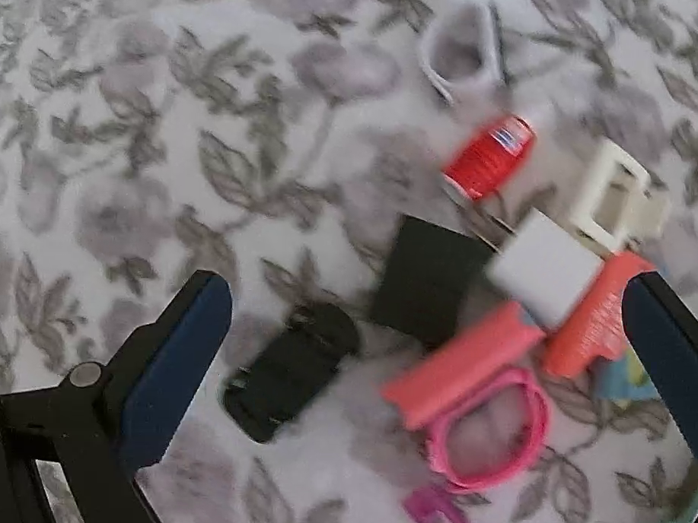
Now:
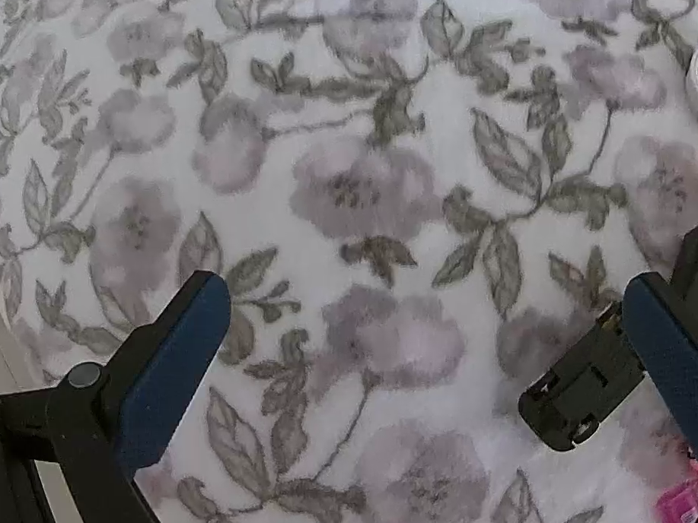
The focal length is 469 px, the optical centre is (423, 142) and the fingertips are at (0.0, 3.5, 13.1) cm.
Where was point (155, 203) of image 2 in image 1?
out of view
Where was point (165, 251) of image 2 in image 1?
[7, 287]
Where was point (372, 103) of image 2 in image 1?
[128, 140]
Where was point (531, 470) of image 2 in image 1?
[265, 458]
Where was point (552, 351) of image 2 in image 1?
[269, 349]
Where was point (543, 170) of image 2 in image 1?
[257, 179]
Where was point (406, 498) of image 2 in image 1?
[172, 476]
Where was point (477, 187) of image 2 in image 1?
[200, 203]
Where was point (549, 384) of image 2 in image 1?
[245, 380]
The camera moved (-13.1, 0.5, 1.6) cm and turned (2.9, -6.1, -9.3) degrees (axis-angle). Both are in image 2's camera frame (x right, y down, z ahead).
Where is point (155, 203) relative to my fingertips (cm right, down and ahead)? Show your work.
In image 1: out of view, so can't triangulate
Depth ≈ 23.3 cm
Right of the camera ≈ -15.2 cm
Down from the camera ≈ 3.5 cm
Offset = (right, down, depth) - fingertips = (-15.2, 3.5, 23.3) - (0.0, 3.5, 13.1) = (-15.2, 0.0, 10.2) cm
Between the fingers? no
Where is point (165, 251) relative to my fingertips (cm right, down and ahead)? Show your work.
In image 1: (7, 287)
Lens distortion: too large to triangulate
Depth ≈ 21.9 cm
Right of the camera ≈ -13.8 cm
Down from the camera ≈ 5.9 cm
Offset = (right, down, depth) - fingertips = (-13.8, 5.9, 21.9) - (0.0, 3.5, 13.1) = (-13.8, 2.4, 8.8) cm
Between the fingers? no
